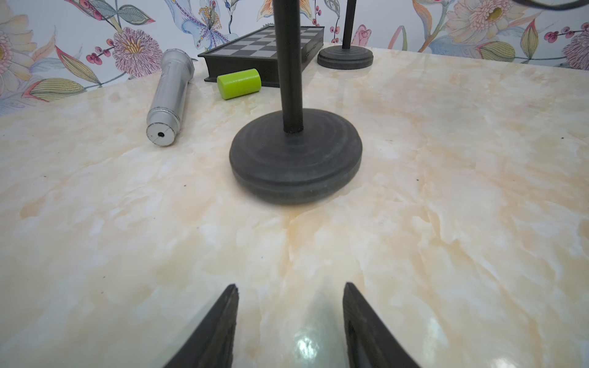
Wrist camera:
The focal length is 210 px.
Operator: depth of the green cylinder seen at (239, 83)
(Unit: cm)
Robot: 29.9
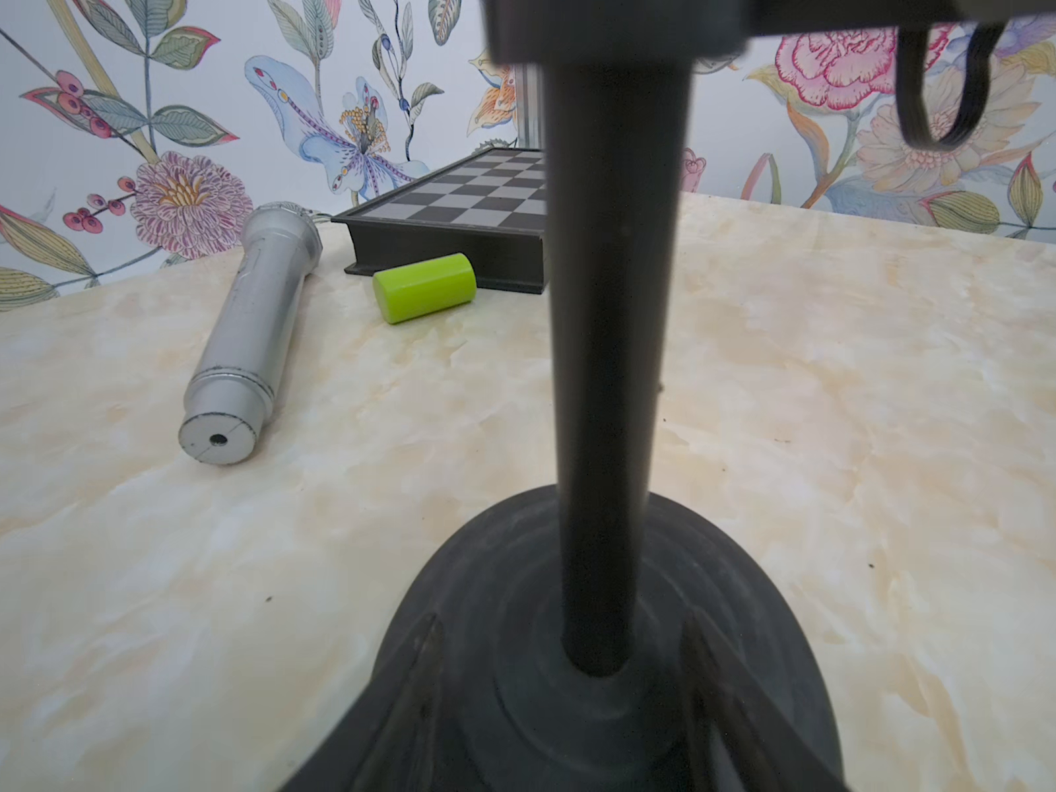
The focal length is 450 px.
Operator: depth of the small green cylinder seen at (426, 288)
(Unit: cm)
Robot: 27.1
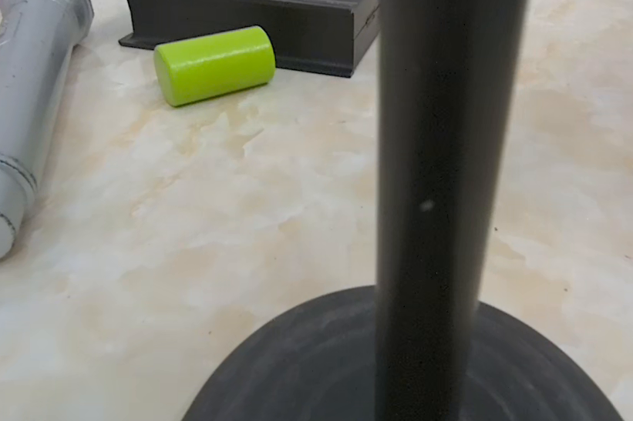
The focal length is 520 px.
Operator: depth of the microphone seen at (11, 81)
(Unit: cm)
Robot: 22.3
